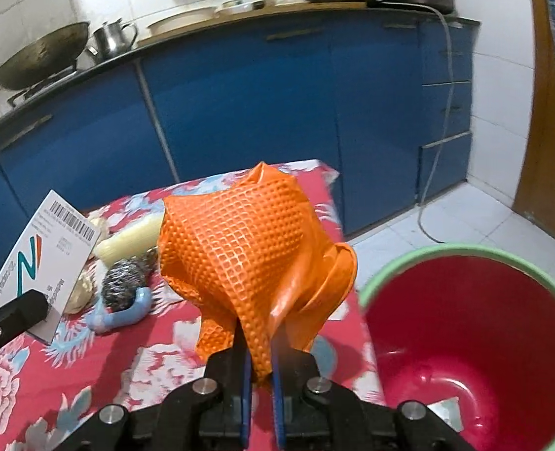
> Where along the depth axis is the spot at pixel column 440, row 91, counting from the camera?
The depth of the spot at pixel column 440, row 91 is 0.938 meters.
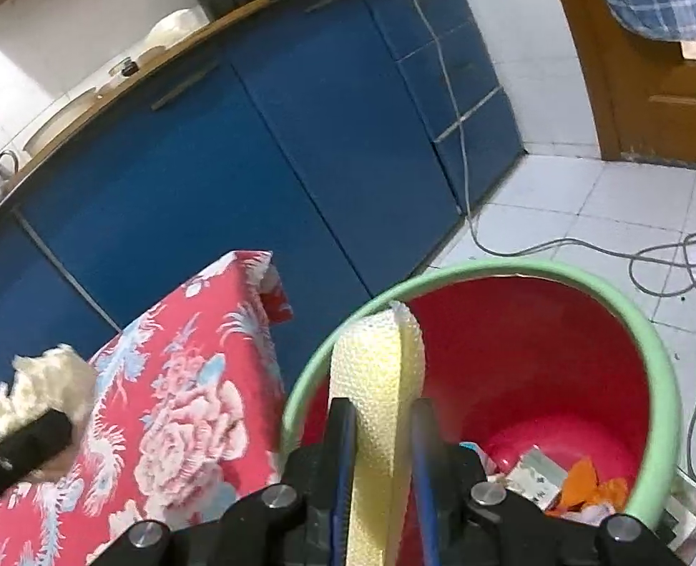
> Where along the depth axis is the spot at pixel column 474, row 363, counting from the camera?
The depth of the spot at pixel column 474, row 363 is 0.355 meters.
